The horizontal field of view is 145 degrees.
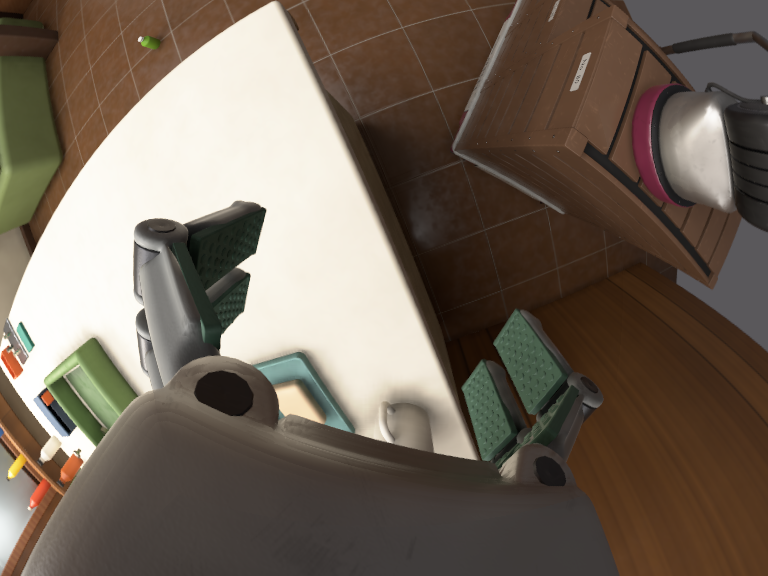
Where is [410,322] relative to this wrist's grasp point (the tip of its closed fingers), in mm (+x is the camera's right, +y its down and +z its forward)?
(36, 34, 249)

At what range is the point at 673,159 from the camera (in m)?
0.226

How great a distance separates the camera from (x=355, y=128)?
889 mm

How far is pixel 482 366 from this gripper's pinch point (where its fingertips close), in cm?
5.7

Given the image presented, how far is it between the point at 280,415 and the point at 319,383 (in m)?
0.124

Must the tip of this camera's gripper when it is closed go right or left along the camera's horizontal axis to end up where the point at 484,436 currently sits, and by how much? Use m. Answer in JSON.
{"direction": "right", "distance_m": 0.045}

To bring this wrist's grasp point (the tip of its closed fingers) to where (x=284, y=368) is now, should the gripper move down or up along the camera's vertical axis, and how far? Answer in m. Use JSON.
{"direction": "down", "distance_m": 0.106}

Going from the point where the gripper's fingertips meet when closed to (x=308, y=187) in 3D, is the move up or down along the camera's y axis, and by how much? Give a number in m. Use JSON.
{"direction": "up", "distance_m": 0.119}

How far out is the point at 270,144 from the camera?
291 mm

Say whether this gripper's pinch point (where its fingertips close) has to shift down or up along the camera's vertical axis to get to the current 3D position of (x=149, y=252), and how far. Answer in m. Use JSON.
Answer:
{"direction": "up", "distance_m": 0.018}

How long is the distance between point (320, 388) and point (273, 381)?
80mm

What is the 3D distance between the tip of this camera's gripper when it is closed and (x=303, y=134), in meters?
0.248

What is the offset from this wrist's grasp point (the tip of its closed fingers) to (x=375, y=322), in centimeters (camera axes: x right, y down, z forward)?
(-0.7, 3.4, 25.0)

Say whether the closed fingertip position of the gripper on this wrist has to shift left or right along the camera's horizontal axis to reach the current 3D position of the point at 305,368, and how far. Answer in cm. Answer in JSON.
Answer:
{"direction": "left", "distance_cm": 10.8}

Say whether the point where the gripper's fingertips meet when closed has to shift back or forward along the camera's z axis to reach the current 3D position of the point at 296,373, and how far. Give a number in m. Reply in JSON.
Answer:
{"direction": "forward", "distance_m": 0.286}

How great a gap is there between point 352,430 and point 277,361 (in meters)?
0.168

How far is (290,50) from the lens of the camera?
0.807 ft

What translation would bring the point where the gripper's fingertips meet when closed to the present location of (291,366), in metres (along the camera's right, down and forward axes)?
(-0.128, 0.102, 0.281)

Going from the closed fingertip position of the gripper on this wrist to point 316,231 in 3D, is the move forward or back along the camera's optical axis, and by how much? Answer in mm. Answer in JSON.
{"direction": "forward", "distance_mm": 203}

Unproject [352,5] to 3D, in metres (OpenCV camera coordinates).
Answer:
(-0.123, -1.105, 0.822)
